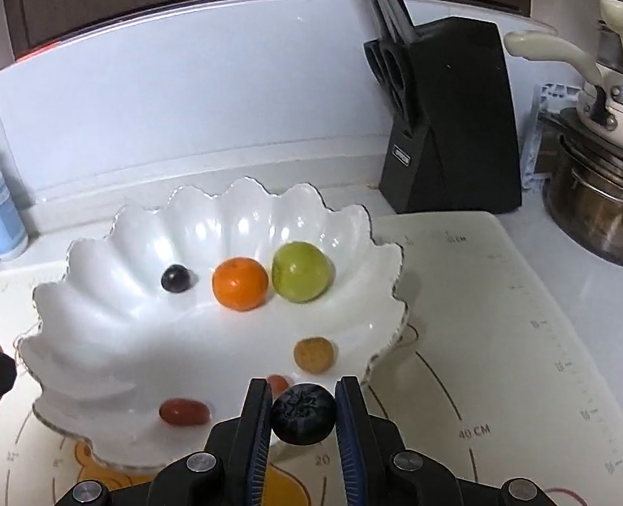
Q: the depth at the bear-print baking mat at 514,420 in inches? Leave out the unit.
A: 8.8
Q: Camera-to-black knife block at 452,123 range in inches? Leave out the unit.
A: 14.0
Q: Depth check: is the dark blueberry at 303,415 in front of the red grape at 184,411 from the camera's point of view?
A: Yep.
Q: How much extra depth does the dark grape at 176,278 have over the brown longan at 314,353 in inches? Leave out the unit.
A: 2.9
